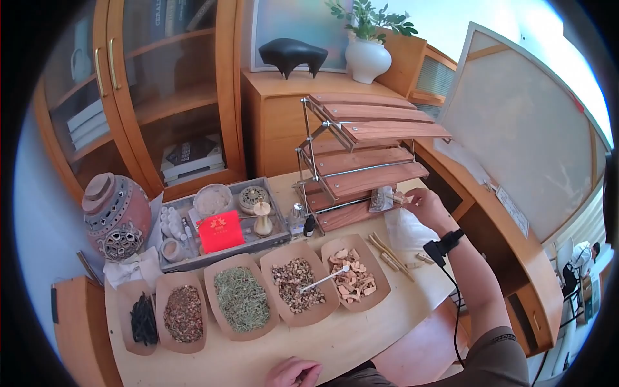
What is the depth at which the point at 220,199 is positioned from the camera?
439 millimetres

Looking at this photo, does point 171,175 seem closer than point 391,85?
Yes

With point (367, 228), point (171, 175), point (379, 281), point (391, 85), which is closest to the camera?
point (379, 281)

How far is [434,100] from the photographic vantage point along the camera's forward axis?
897mm

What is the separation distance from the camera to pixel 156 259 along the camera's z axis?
0.319m

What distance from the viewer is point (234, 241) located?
1.305 ft

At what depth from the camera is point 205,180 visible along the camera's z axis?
0.679 meters

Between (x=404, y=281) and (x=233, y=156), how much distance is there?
0.668m

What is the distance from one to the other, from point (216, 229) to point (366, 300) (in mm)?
351

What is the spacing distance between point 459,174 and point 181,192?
3.742 feet

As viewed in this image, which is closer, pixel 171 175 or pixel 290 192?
pixel 290 192

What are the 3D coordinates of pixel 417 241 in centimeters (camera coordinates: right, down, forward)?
(27.2, 11.4, 48.2)

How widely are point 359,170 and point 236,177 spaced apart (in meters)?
0.508

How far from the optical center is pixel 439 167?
2.427 feet

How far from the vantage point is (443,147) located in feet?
2.609

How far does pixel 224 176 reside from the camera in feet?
2.307

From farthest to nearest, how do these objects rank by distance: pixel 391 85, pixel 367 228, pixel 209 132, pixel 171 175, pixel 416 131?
pixel 391 85
pixel 209 132
pixel 171 175
pixel 367 228
pixel 416 131

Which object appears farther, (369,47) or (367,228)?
(369,47)

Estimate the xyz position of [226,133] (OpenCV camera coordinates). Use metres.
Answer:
(-0.295, -0.216, 0.581)

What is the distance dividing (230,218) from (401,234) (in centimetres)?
42.4

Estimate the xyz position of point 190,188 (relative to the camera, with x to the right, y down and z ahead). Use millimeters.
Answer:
(-483, -41, 650)

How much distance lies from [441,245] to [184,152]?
91.5 centimetres

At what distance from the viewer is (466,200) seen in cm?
65.5
